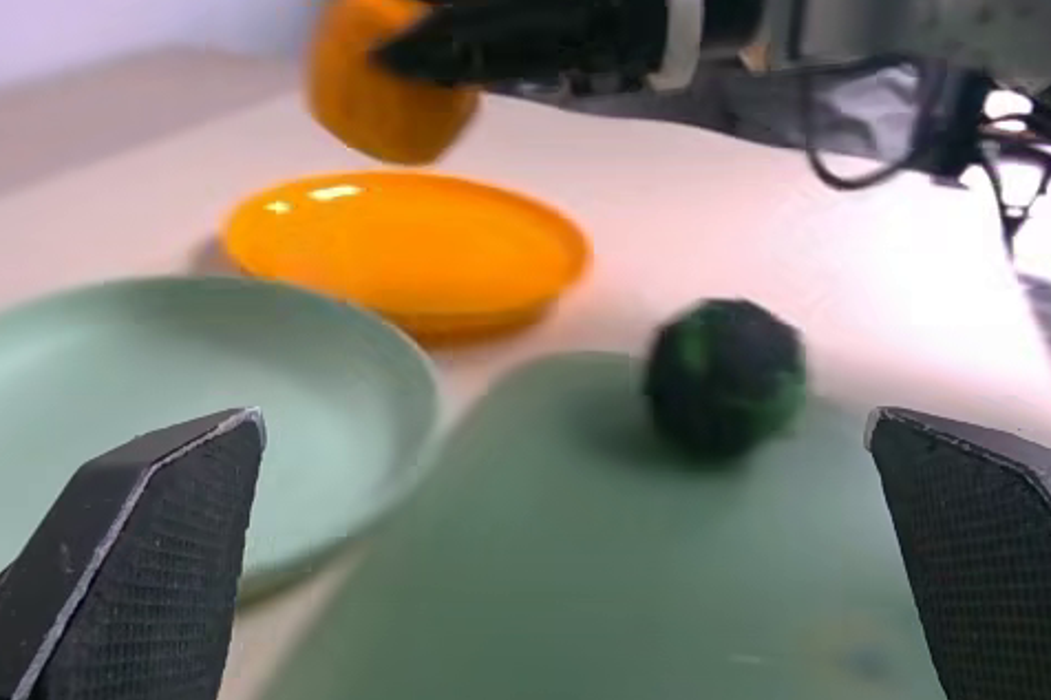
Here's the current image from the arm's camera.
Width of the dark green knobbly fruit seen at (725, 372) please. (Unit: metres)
0.058 m
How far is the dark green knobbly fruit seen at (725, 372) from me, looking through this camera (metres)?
0.315 m
